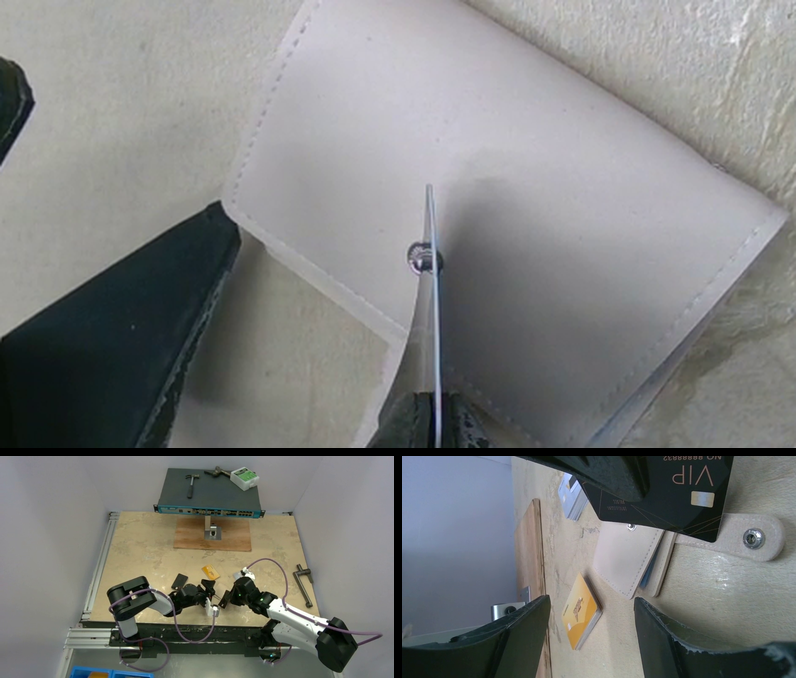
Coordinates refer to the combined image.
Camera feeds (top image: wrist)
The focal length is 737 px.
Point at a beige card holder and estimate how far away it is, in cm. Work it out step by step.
Location: (528, 252)
Edges: (272, 66), (687, 346)
Size in the image = √((687 - 272)² + (346 - 66)²) = 501 px
True size ≈ 10.9 cm
Depth = focal length × true size / size in the image = 737 × 10.9 / 501 = 16.0 cm
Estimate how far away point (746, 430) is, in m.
0.156
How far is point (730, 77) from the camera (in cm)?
14.0
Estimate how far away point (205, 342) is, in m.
0.224
